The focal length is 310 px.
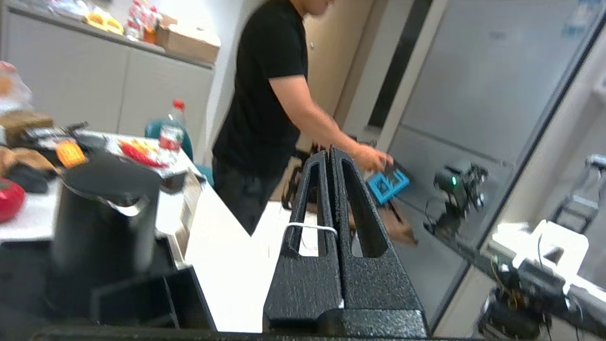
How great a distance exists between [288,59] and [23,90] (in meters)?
0.717

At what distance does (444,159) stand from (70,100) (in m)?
1.995

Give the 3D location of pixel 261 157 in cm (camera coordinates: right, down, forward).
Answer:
(-14.4, -3.9, 104.2)

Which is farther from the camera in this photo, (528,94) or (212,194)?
(528,94)

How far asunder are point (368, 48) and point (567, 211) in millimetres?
2347

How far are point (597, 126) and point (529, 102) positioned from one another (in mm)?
541

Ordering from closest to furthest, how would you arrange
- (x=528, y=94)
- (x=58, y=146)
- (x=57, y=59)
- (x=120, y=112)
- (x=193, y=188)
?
(x=193, y=188) < (x=58, y=146) < (x=528, y=94) < (x=57, y=59) < (x=120, y=112)

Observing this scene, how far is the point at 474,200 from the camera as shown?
1084 millimetres

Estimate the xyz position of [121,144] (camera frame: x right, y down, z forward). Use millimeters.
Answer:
(-576, -77, 962)

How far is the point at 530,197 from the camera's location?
1.318 m

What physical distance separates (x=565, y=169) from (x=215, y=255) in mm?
1671

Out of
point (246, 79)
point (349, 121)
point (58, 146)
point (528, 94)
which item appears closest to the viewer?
point (58, 146)

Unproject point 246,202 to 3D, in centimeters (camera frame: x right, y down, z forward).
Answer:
(-19.8, 11.6, 106.1)

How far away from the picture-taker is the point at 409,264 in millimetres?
1387

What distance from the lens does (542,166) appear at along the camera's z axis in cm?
126.4

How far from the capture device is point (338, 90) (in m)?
2.895

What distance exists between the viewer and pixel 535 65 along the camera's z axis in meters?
1.120

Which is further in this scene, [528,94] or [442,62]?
[442,62]

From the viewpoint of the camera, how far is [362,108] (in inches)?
124.38

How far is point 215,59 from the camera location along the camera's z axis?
7.294 feet

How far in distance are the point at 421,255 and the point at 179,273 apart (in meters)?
1.194

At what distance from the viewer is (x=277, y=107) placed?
978 mm

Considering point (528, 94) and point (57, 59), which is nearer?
point (528, 94)
